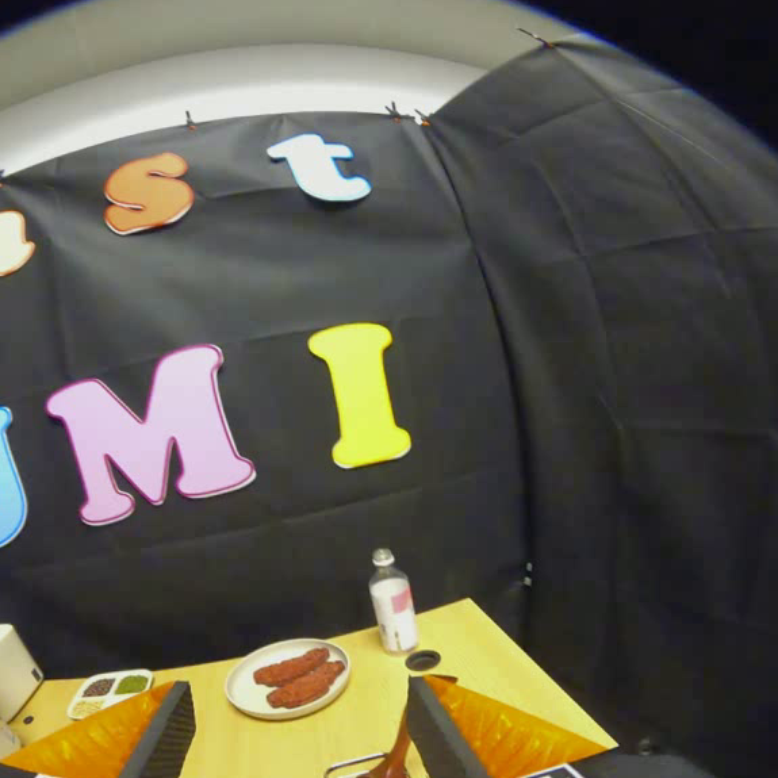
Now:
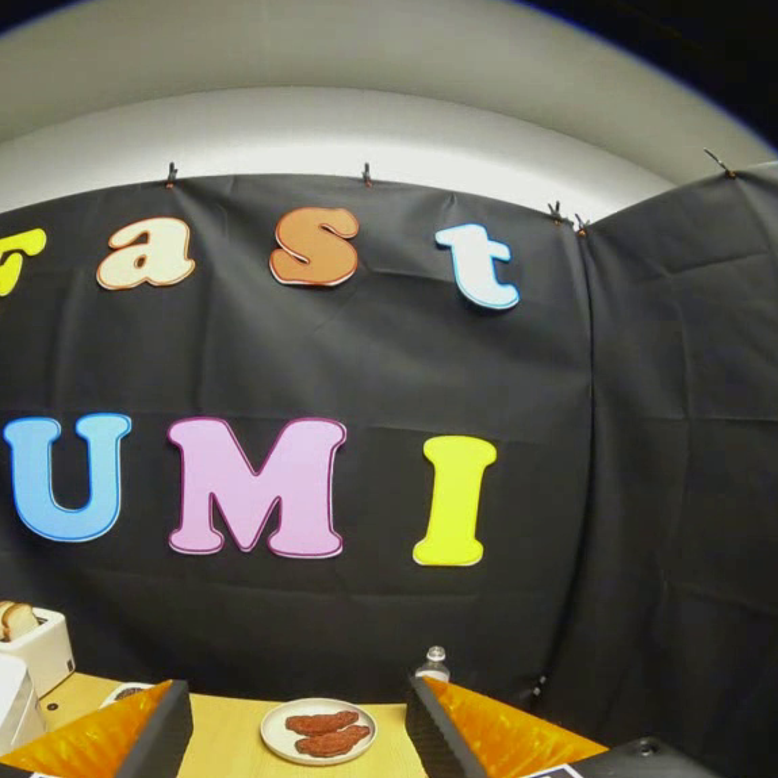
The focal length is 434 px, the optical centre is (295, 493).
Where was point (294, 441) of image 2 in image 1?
[171, 377]
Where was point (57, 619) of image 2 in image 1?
[5, 630]
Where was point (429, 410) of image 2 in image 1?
[305, 309]
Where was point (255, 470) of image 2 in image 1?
[140, 418]
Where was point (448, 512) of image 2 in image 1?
[357, 404]
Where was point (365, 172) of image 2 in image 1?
[188, 118]
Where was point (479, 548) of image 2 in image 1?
[405, 436]
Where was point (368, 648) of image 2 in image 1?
[319, 574]
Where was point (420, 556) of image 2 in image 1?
[342, 459]
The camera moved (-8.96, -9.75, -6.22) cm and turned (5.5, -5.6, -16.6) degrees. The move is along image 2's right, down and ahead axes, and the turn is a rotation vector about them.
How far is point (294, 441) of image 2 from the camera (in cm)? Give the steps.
Same point in image 1: (171, 377)
Lens distortion: too large to triangulate
Depth ≈ 87.2 cm
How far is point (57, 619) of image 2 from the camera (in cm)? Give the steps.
Same point in image 1: (5, 630)
Lens distortion: too large to triangulate
Depth ≈ 81.1 cm
